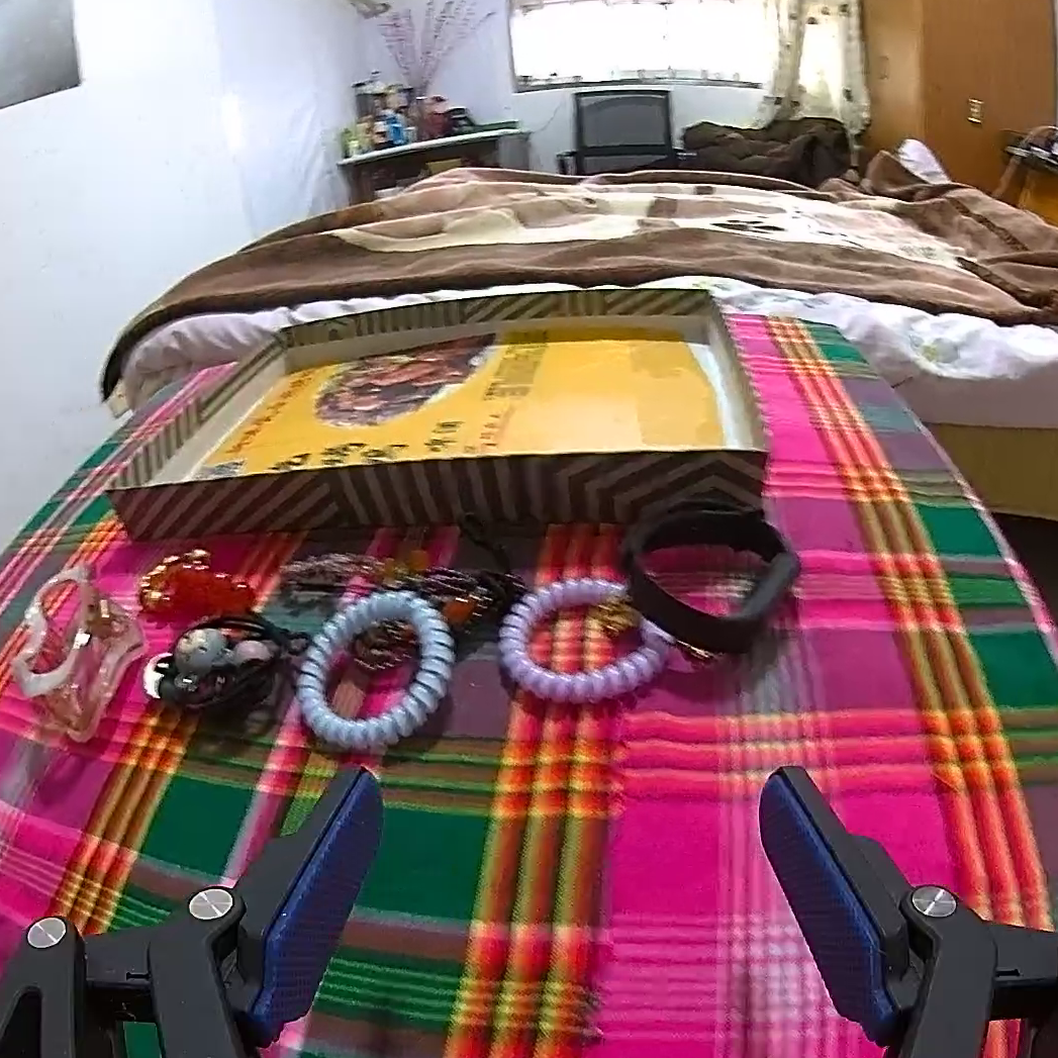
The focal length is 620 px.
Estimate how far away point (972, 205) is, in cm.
108.3
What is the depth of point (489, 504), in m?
0.246
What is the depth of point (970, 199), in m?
1.091
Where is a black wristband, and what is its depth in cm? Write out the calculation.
Position in the image: (742, 529)
Opposite edges: (639, 522), (773, 613)
Apparent size = √((773 - 639)² + (613 - 522)²) = 162 px
True size ≈ 5.4 cm
Depth = focal length × true size / apparent size = 620 × 5.4 / 162 = 20.7 cm
